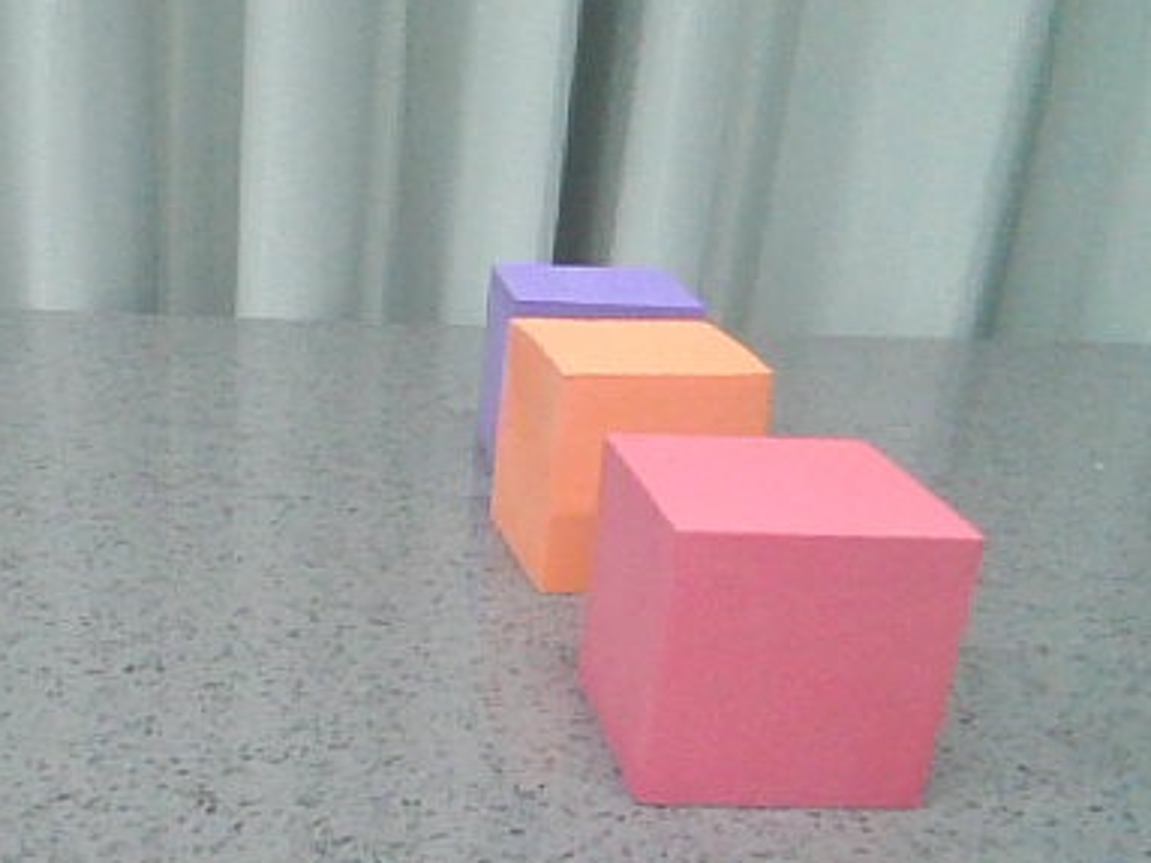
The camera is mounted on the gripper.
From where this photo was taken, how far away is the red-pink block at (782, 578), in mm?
283
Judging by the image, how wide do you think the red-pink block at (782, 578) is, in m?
0.080
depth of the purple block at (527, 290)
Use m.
0.482
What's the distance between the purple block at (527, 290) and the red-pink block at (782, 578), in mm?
226
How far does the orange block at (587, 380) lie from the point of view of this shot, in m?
0.380
